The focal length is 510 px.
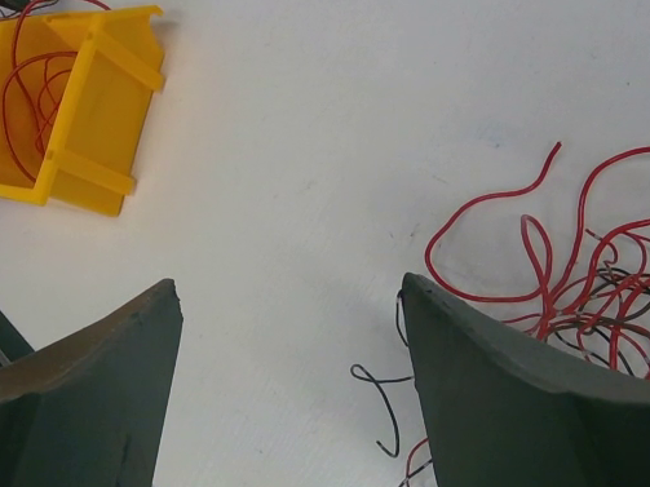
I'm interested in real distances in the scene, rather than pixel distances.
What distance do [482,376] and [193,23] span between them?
1.318 feet

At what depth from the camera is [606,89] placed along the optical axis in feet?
0.955

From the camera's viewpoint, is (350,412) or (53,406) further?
(350,412)

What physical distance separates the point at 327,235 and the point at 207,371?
0.401 ft

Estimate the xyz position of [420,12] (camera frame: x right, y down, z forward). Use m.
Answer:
(0.064, -0.157, 0.338)

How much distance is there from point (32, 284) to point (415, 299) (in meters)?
0.384

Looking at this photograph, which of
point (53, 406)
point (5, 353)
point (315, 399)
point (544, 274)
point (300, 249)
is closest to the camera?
point (53, 406)

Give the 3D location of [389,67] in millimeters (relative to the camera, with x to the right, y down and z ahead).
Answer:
(43, -118, 338)

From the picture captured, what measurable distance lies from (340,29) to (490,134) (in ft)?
0.440

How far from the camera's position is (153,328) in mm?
119

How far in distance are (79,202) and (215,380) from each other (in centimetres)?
16.1

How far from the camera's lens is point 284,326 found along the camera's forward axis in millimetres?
325

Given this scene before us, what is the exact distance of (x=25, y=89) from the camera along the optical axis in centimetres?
39.5

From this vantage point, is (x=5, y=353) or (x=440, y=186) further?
(x=5, y=353)

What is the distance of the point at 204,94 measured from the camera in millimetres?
386

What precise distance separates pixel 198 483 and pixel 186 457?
0.70 inches

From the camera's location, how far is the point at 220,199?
0.362 meters

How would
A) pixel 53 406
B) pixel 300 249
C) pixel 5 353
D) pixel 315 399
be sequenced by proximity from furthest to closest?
1. pixel 5 353
2. pixel 300 249
3. pixel 315 399
4. pixel 53 406

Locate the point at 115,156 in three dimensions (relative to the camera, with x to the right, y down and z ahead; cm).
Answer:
(-16.2, -6.7, 37.6)

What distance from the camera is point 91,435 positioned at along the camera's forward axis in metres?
0.083

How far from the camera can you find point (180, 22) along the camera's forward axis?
16.22 inches

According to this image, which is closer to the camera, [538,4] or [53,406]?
[53,406]

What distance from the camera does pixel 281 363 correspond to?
0.321m
